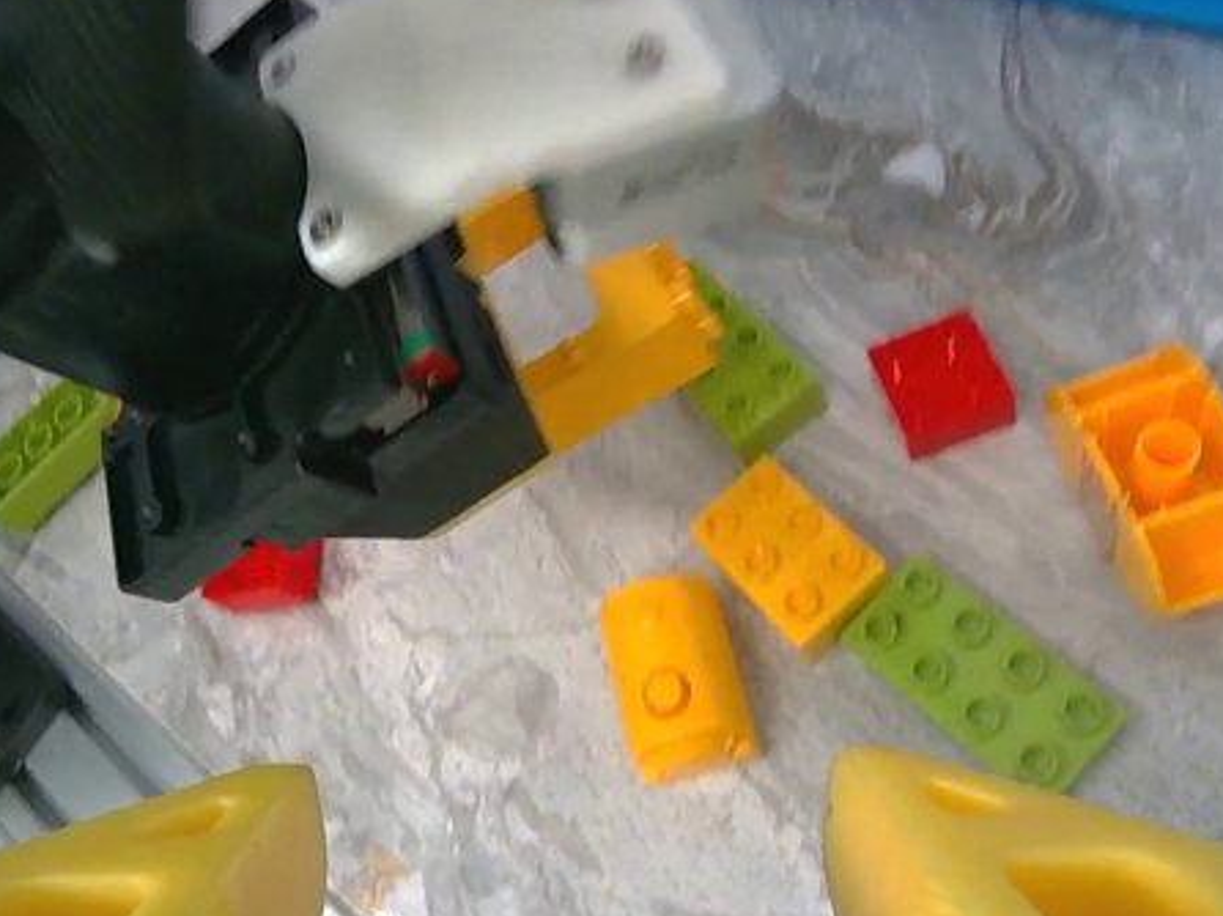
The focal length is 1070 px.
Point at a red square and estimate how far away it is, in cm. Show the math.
Position in the image: (941, 382)
Edges: (922, 326), (970, 440)
Apparent size = √((970 - 922)² + (440 - 326)²) = 124 px
Physical size ≈ 3.5 cm
Depth = focal length · physical size / apparent size = 1070 · 3.5 / 124 = 30.2 cm
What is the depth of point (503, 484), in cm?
22.1
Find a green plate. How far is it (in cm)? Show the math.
Position in the image: (988, 673)
Edges: (946, 728), (1021, 631)
Apparent size = √((1021 - 946)² + (728 - 631)²) = 123 px
Physical size ≈ 3.1 cm
Depth = focal length · physical size / apparent size = 1070 · 3.1 / 123 = 27.0 cm
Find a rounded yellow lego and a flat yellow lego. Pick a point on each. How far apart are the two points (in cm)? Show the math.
Rounded yellow lego: pixel (673, 678), depth ≈ 27.3 cm
Flat yellow lego: pixel (791, 549), depth ≈ 29.1 cm
Offset across the image ≈ 4.5 cm
Depth offset = 29.1 - 27.3 = 1.8 cm
Straight-line distance = √(offset across the image² + depth offset²) = √(4.5² + 1.8²) = 4.8 cm
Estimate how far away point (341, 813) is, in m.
0.32
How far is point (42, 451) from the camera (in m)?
0.41
